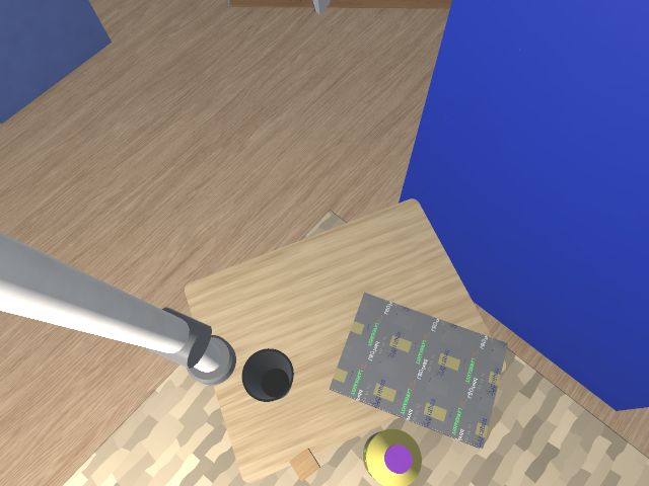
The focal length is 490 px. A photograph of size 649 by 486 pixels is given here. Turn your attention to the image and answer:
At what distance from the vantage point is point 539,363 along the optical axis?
1341 mm

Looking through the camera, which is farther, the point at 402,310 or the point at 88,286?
the point at 402,310

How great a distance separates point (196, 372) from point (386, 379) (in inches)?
10.71

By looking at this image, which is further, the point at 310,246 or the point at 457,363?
the point at 310,246

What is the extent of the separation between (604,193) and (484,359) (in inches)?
12.92

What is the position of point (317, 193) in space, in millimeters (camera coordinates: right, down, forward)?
(-21, -157, 1556)

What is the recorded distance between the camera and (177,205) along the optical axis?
61.01 inches

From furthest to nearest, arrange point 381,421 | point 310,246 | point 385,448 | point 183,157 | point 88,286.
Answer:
point 183,157, point 310,246, point 381,421, point 385,448, point 88,286

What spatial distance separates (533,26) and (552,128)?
0.544ft

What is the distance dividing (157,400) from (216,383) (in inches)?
3.68

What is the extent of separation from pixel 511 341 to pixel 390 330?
78.0 centimetres

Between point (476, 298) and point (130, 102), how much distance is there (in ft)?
4.34

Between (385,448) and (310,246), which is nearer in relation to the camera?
(385,448)

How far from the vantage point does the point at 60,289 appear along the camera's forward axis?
0.995ft

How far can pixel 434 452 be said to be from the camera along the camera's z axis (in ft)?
2.24

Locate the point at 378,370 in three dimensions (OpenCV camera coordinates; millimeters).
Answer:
(78, 184, 706)

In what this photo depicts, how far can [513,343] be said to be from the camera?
4.473 feet

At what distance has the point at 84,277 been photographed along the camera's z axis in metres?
0.34

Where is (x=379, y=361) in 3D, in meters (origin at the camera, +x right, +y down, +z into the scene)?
(0.080, 0.173, 0.710)

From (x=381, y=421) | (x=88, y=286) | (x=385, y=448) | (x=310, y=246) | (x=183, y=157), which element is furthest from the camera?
(x=183, y=157)

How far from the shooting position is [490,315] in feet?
4.58

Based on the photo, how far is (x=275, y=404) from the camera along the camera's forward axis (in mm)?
708

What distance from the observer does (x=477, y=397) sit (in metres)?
0.69
